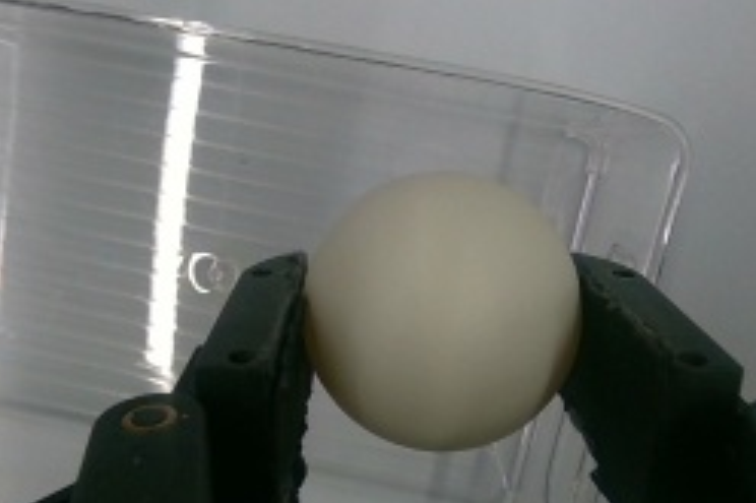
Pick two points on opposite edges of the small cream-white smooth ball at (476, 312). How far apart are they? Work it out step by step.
Actual size ≈ 3.3 cm
Endpoints: (309, 312), (577, 312)
Size in pixels = 577 - 309 = 268 px
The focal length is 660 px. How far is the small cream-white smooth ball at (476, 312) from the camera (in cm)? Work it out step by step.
Distance = focal length × actual size / size in pixels = 660 × 3.3 / 268 = 8.1 cm
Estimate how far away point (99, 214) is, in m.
0.251
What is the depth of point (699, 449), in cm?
6.5
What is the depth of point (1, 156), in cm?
25.0
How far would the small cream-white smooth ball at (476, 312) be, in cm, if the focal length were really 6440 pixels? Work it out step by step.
Distance = focal length × actual size / size in pixels = 6440 × 3.3 / 268 = 79.3 cm
